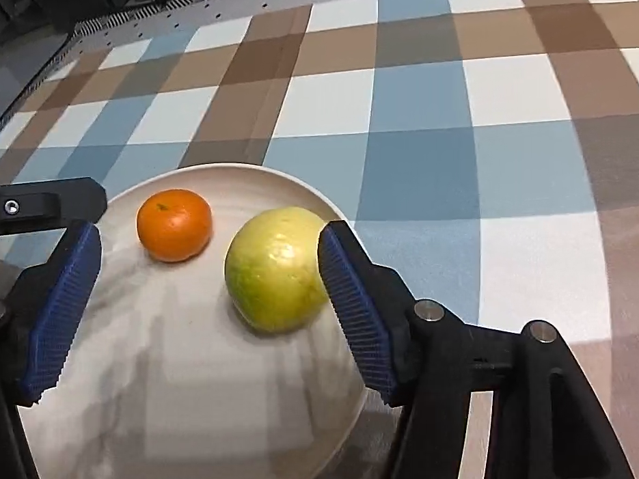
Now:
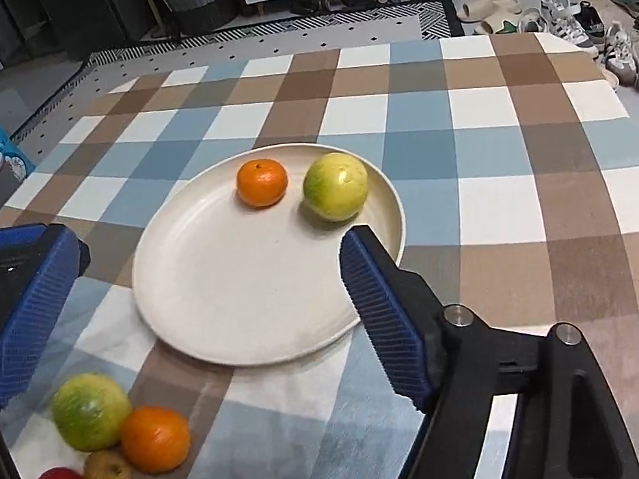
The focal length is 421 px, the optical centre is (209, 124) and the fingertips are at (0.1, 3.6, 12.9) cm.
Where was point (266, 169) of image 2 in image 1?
[178, 208]
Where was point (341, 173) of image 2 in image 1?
[277, 251]
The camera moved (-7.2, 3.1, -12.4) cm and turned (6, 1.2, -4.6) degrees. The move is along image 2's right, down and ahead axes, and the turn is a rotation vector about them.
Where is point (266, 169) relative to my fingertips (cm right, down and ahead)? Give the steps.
In image 1: (178, 208)
Lens distortion: small
With the camera's turn undone = (178, 208) rotated by (-6, -1.2, 4.6) degrees = (160, 252)
Shift in x = 160 - 266 = -106 px
Pixels from centre = 160 - 209 = -49 px
Depth = (focal length · move right - pixels from centre · move ahead) / shift = (421 · (-7.2) - (-49) · (-12.4)) / (-106) = (-3031.2 - 607.6) / (-106) = -3638.8 / (-106) = 34.3 cm
Right of the camera ≈ 4.8 cm
Down from the camera ≈ 3.7 cm
From the fingertips = (right, down, depth) - fingertips = (4.8, 3.7, 34.3) - (0.1, 3.6, 12.9) = (4.7, 0.1, 21.4) cm
Between the fingers? no
